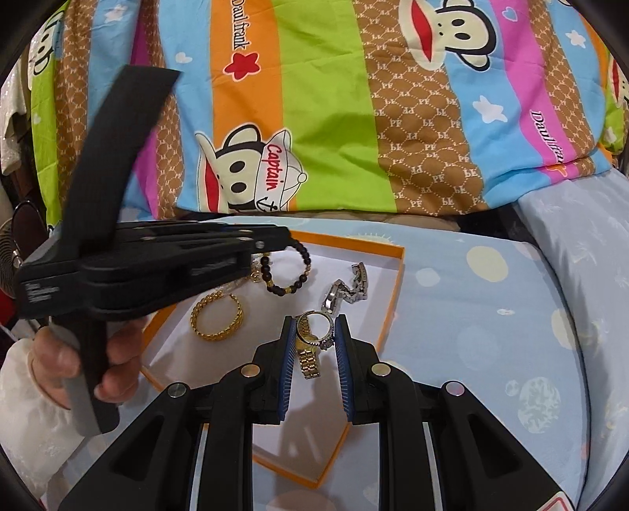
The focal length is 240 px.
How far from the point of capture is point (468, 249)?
0.235 m

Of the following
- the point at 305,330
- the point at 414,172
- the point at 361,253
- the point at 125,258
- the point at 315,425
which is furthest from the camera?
the point at 414,172

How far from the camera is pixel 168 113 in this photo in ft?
1.341

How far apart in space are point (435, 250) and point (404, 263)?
4.3cm

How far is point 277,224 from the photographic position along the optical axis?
32.9 cm

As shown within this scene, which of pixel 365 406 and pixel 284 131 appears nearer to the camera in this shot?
pixel 365 406

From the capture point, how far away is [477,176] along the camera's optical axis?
0.825ft

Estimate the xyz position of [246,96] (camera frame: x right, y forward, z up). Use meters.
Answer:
(-0.122, 0.340, 0.294)

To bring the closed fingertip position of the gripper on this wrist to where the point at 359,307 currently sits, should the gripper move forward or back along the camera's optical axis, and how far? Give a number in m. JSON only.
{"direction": "forward", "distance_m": 0.084}

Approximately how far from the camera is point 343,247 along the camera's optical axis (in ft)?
0.807

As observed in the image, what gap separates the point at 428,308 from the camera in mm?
197

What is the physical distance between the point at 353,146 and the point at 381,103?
0.085 metres

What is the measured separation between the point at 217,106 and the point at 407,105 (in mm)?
323

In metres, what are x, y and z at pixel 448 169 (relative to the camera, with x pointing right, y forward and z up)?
(0.176, 0.271, 0.127)

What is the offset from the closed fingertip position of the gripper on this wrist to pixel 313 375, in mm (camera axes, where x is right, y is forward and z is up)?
(-3, 45, -48)

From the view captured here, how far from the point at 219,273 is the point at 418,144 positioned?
0.347 meters

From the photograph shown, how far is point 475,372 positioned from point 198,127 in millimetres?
514

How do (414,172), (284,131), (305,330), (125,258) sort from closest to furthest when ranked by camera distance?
(125,258) → (305,330) → (414,172) → (284,131)

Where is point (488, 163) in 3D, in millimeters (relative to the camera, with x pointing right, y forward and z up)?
(238, 253, 140)

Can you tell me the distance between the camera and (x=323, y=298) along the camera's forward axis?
0.228 m

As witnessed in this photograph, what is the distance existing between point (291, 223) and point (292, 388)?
0.215 meters

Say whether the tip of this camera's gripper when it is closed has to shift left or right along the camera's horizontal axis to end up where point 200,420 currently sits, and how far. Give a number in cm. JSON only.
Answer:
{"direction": "left", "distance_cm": 3.9}

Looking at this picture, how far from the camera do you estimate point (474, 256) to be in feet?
0.742

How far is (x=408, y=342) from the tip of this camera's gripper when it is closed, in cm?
9.3

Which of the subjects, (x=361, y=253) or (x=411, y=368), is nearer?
(x=411, y=368)

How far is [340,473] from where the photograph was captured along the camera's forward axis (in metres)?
0.118

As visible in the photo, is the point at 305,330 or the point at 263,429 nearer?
the point at 263,429
